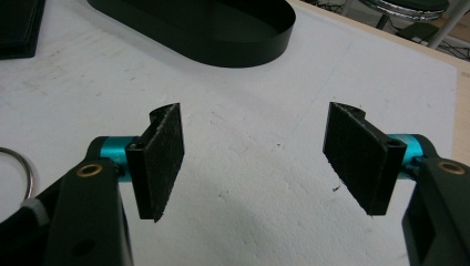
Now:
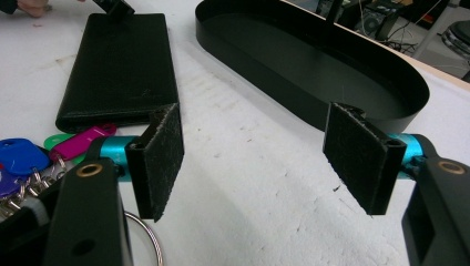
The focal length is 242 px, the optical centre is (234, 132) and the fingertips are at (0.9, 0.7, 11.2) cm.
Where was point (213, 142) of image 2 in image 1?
[96, 84]
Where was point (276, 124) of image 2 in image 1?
[161, 63]
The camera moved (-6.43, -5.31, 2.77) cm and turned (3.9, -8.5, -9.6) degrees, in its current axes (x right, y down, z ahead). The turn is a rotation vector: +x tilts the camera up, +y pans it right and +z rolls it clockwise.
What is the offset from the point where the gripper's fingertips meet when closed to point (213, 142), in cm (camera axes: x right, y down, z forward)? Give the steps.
Match in image 1: (96, 84)
Lens distortion: small
With the camera's turn undone = (96, 84) rotated by (-3.9, 8.5, 9.6) degrees = (149, 86)
Disparity in x = 149 - 213 = -64 px
Pixels from centre = 149 - 234 = -85 px
Depth = (focal length * move right - pixels from centre * move ahead) / disparity = (242 * (-6.43) - (-85) * 2.77) / (-64) = (-1556.06 - (-235.45)) / (-64) = -1320.61 / (-64) = 20.6 cm
Right of the camera = (x - centre x) * depth / focal length = (213 - 234) * 20.6 / 242 = -1.8 cm
Down from the camera = (y - centre y) * depth / focal length = (142 - 132) * 20.6 / 242 = 0.9 cm
From the fingertips = (right, down, depth) - fingertips = (-1.8, 0.9, 20.6) - (0.9, 0.7, 11.2) = (-2.7, 0.2, 9.4) cm
Would the fingertips close on that exact spot? no
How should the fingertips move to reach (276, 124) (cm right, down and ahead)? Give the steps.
Match in image 1: (161, 63)
Lens distortion: small
With the camera's turn undone = (161, 63) rotated by (-3.9, 8.5, 9.6) degrees = (210, 74)
Disparity in x = 210 - 276 = -66 px
Pixels from centre = 210 - 234 = -24 px
Depth = (focal length * move right - pixels from centre * move ahead) / disparity = (242 * (-6.43) - (-24) * 2.77) / (-66) = (-1556.06 - (-66.48)) / (-66) = -1489.58 / (-66) = 22.6 cm
Right of the camera = (x - centre x) * depth / focal length = (276 - 234) * 22.6 / 242 = 3.9 cm
Down from the camera = (y - centre y) * depth / focal length = (124 - 132) * 22.6 / 242 = -0.7 cm
From the fingertips = (right, down, depth) - fingertips = (3.9, -0.7, 22.6) - (0.9, 0.7, 11.2) = (3.0, -1.4, 11.4) cm
Would the fingertips close on that exact spot? no
